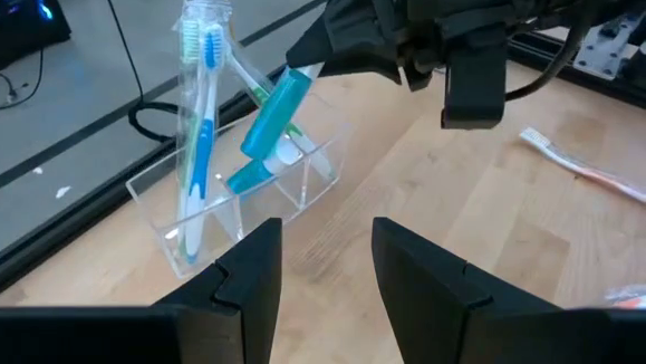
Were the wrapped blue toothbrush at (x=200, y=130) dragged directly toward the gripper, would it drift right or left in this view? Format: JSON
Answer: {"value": "right"}
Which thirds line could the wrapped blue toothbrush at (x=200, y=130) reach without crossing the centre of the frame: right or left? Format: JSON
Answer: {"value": "left"}
